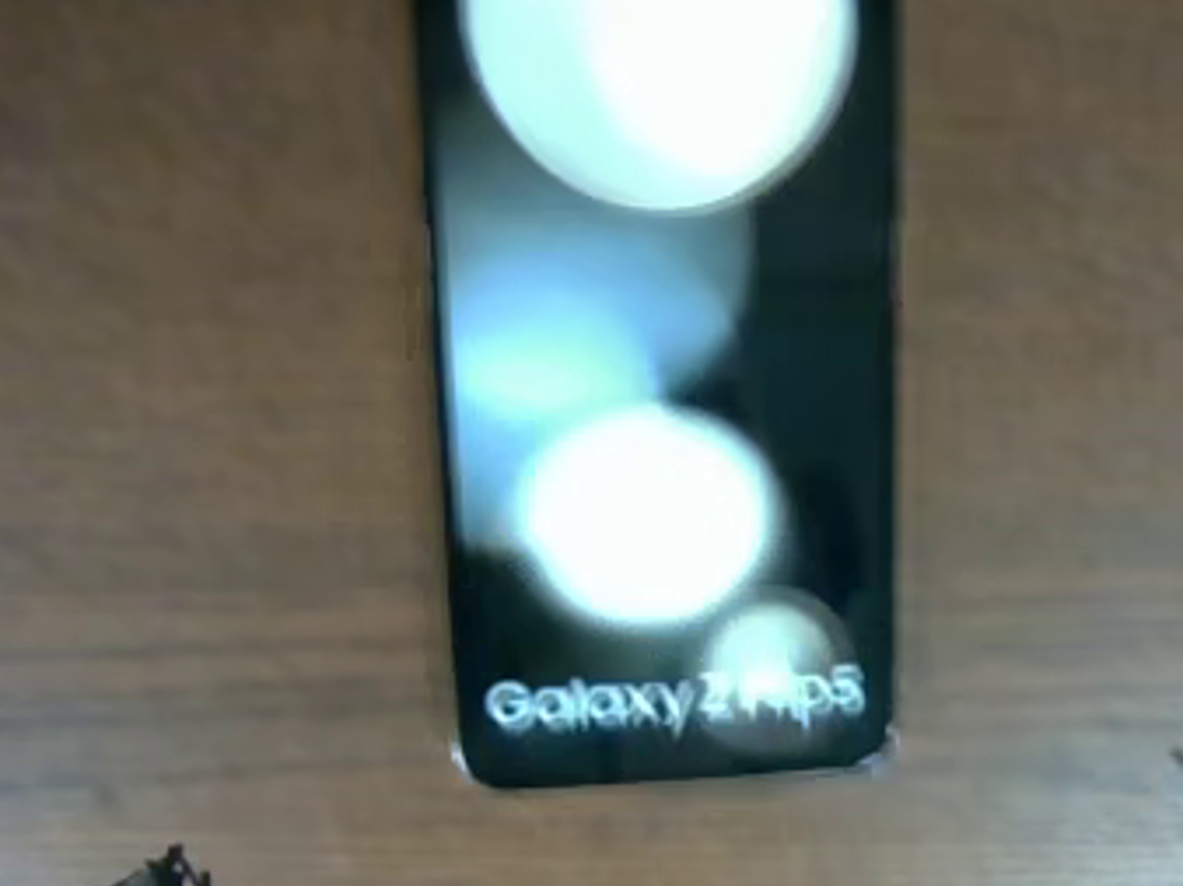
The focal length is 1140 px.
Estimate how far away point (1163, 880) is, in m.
0.207
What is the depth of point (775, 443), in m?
0.180
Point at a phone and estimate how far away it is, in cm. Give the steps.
Position in the image: (656, 50)
Edge pixels: (439, 351), (894, 351)
Apparent span = 894 - 439 = 455 px
True span ≈ 7.0 cm
Distance = focal length × true span / apparent span = 1140 × 7.0 / 455 = 17.5 cm
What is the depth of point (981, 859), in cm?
20.1
